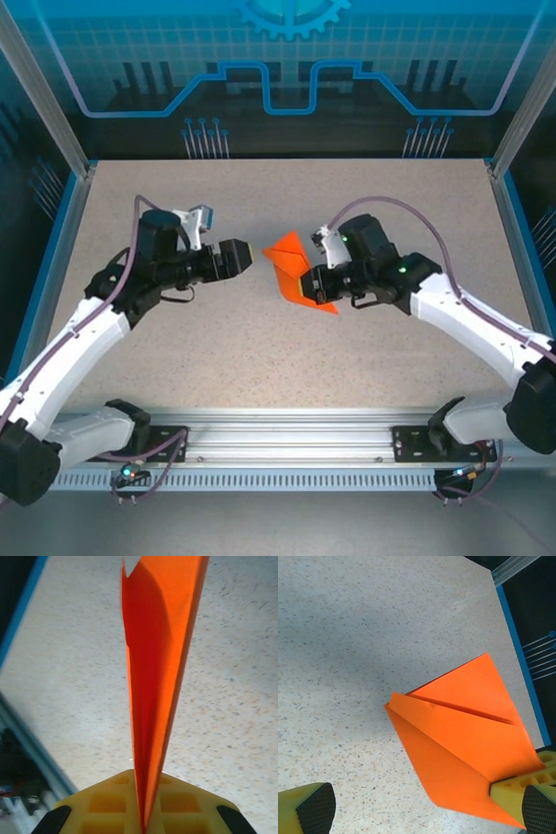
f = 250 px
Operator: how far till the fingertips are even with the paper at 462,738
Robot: about 8.6 centimetres
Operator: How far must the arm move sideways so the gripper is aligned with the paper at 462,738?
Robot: 2.6 centimetres right
